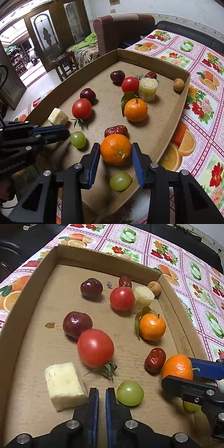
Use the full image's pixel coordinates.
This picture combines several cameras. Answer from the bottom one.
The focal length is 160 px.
The depth of the orange at <177, 367> is 141 millimetres.
The depth of the cardboard tray at <10, 326> is 116 millimetres.
The depth of the spot at <141, 318> is 186 millimetres.
